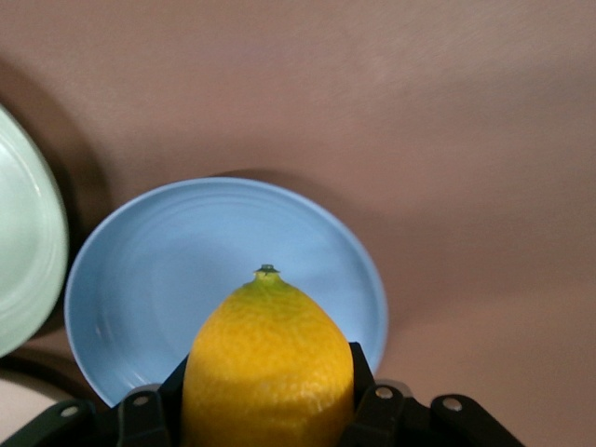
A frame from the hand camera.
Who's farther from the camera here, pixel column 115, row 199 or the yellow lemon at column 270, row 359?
Pixel column 115, row 199.

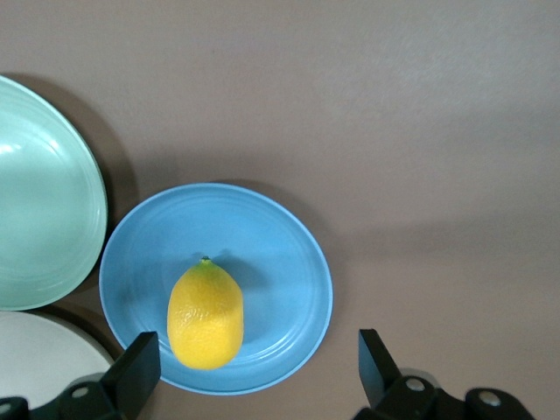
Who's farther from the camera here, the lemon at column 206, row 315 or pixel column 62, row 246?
Pixel column 62, row 246.

